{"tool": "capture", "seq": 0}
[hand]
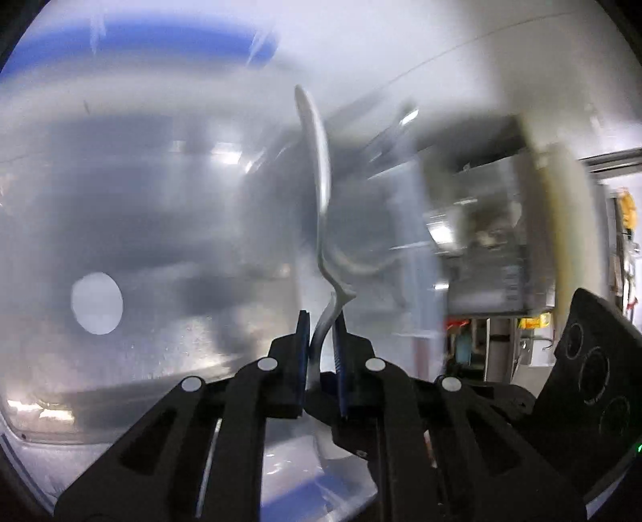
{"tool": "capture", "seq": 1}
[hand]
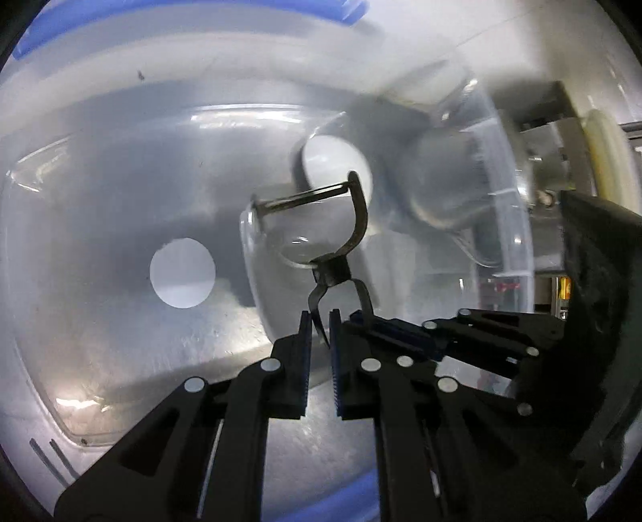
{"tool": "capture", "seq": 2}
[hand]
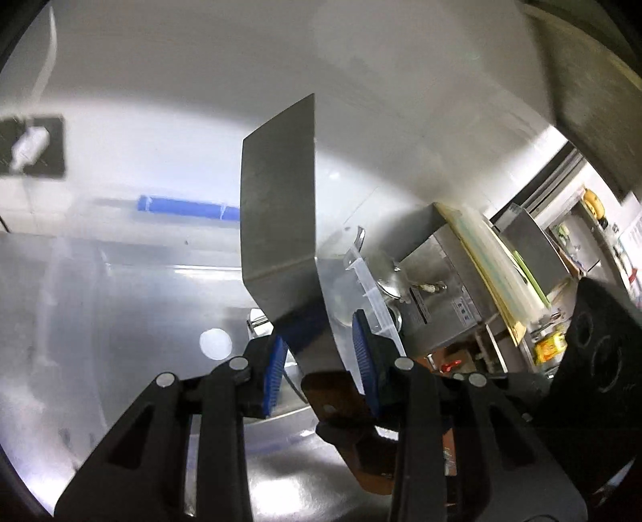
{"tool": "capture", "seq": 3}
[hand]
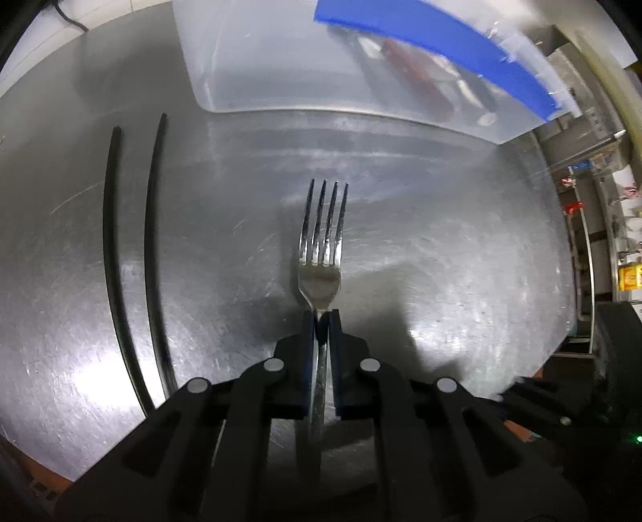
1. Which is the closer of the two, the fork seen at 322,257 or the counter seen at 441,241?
fork
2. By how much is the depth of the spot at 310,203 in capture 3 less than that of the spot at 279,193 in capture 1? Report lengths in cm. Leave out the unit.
5.5
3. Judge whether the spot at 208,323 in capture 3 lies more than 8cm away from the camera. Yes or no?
Yes
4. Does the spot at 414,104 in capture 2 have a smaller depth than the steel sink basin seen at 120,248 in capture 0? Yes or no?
No
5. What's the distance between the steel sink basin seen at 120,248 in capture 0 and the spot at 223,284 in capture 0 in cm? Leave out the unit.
9.3
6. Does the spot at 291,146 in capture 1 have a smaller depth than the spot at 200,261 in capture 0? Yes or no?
No
